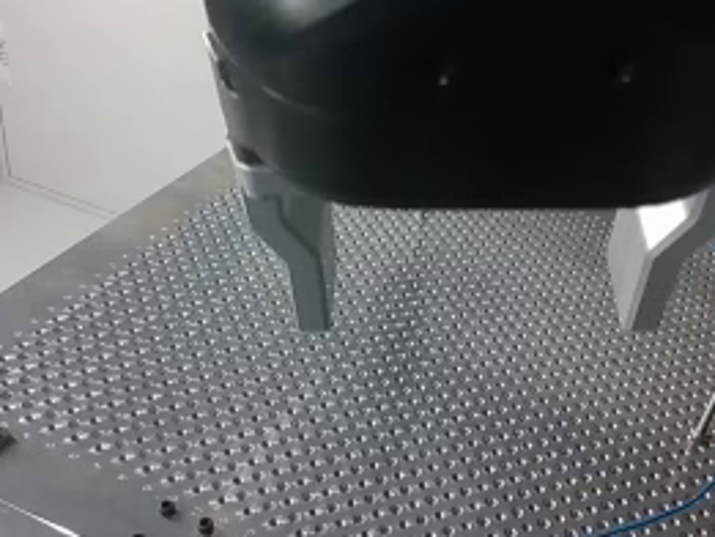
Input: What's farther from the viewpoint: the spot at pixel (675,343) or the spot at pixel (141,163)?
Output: spot at pixel (141,163)
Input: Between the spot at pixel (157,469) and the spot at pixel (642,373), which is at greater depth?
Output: spot at pixel (642,373)
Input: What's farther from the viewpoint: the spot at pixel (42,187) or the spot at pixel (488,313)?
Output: spot at pixel (42,187)
